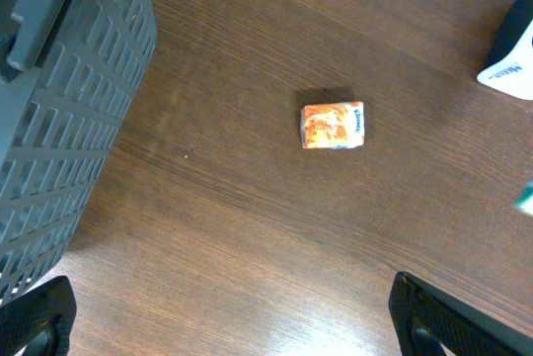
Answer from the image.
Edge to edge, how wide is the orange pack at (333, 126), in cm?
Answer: 7.8 cm.
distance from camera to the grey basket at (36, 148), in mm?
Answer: 209 mm.
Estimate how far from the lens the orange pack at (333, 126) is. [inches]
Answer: 15.6 in.
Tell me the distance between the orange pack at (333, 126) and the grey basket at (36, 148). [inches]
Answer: 12.5 in.
